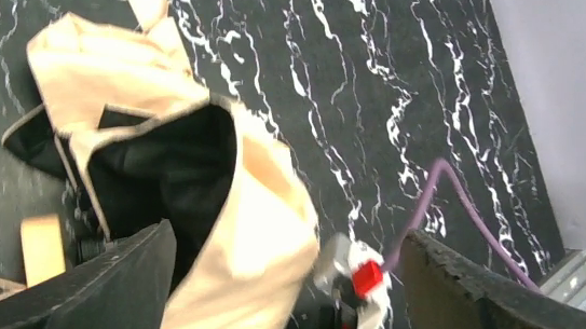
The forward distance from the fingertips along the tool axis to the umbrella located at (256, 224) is 4 centimetres.
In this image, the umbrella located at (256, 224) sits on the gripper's left.
